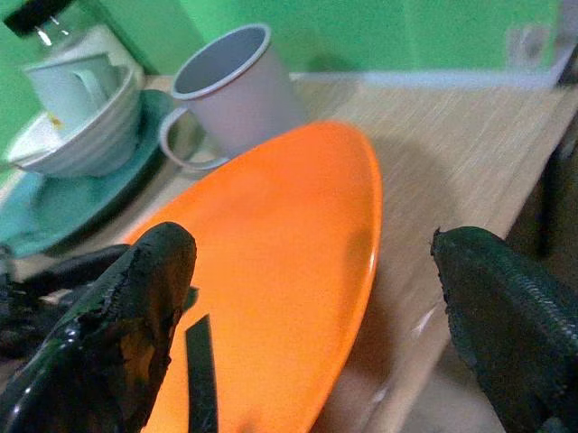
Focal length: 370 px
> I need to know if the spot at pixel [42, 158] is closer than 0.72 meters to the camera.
Yes.
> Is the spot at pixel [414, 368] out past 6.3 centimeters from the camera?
Yes.
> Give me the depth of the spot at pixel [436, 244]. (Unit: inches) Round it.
4
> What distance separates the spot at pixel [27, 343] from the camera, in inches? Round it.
9
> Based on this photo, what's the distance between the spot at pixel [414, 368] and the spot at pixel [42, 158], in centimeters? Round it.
34
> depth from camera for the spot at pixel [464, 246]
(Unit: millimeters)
82
